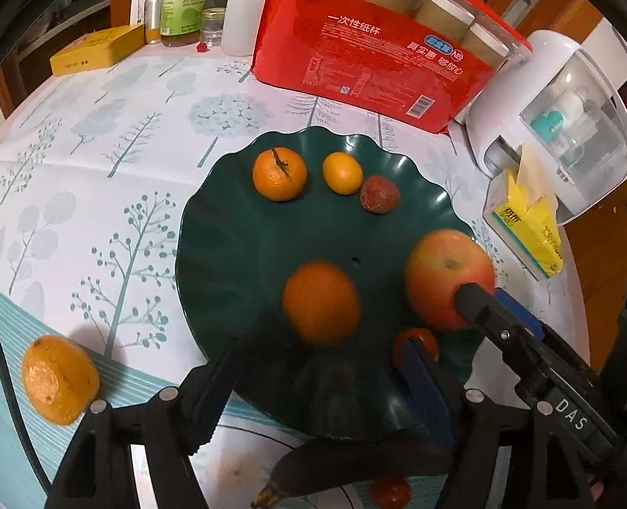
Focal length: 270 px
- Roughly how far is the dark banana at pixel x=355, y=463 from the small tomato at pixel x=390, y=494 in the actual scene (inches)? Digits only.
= 1.8
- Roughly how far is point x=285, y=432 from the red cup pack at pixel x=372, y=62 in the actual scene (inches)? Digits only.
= 13.6
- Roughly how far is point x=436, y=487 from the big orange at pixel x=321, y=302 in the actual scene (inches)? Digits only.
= 7.3
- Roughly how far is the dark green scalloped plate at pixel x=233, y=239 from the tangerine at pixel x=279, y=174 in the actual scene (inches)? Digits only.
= 2.1
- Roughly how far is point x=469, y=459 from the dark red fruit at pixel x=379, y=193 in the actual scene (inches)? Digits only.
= 7.3
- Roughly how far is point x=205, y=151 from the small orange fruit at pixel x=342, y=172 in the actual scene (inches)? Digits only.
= 4.8
